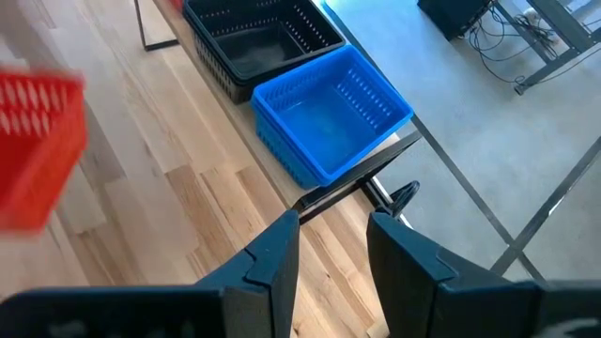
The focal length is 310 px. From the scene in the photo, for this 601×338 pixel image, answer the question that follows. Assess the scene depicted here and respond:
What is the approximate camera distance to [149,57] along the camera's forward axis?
0.509 m

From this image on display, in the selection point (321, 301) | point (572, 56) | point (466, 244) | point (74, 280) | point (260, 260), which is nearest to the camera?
point (260, 260)

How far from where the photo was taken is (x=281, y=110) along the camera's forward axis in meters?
0.350

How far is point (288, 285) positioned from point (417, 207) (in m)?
1.755

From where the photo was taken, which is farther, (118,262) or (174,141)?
(174,141)

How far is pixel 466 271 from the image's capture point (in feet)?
0.208

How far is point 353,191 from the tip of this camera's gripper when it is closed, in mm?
442

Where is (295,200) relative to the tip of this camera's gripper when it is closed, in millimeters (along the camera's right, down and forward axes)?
(-22, 14, 211)

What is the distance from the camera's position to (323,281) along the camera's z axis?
461mm

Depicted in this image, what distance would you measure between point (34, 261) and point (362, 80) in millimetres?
438

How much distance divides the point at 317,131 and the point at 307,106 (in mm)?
35

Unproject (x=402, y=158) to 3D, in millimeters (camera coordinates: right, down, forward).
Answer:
(575, -68, 1817)

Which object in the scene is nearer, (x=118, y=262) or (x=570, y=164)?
(x=118, y=262)

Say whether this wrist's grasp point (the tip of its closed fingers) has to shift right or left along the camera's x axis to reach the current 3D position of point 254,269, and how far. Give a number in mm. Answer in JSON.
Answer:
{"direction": "left", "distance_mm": 21}

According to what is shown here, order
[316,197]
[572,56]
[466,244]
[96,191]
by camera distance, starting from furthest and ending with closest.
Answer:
1. [572,56]
2. [466,244]
3. [96,191]
4. [316,197]

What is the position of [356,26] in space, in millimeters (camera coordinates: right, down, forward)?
(364, -1031, 2190)

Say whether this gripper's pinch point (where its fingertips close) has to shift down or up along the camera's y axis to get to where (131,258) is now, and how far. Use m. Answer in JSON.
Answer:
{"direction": "down", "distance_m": 0.094}

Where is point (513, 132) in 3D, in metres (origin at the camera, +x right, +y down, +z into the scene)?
(1.599, -0.283, 2.332)

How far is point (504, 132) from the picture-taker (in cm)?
229.3

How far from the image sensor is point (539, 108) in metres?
2.614

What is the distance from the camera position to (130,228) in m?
0.396

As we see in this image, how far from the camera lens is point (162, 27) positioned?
0.544 metres

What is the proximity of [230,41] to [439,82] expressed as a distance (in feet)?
7.350

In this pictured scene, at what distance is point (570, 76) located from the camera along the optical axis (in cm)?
307.9

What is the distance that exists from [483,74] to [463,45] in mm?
312

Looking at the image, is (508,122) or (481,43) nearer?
(508,122)

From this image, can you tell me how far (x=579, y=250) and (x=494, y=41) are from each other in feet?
6.135
